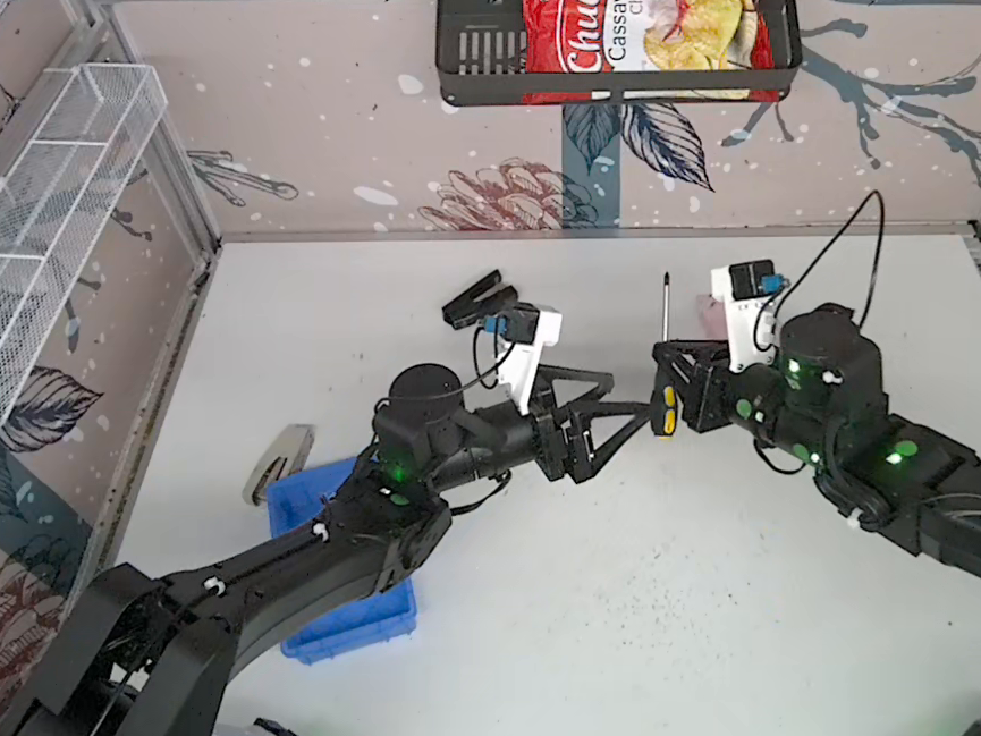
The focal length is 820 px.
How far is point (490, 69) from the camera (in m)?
0.949
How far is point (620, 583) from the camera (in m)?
0.895
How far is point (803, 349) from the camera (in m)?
0.599
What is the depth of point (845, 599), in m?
0.880
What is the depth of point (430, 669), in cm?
86.2
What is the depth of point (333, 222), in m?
1.263
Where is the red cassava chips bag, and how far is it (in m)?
(594, 5), 0.893 m
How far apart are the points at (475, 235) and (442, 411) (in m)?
0.671
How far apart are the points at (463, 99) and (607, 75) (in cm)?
16.5
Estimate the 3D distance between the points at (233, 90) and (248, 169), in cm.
13.4
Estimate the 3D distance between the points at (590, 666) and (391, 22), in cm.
77.7
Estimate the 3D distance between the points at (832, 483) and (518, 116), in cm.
69.8
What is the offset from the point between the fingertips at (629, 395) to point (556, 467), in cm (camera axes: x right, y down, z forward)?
-6.7, 5.4, -6.3
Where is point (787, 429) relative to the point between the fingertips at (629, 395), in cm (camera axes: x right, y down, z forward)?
11.6, 1.6, -10.1
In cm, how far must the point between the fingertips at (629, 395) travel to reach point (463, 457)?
16.5
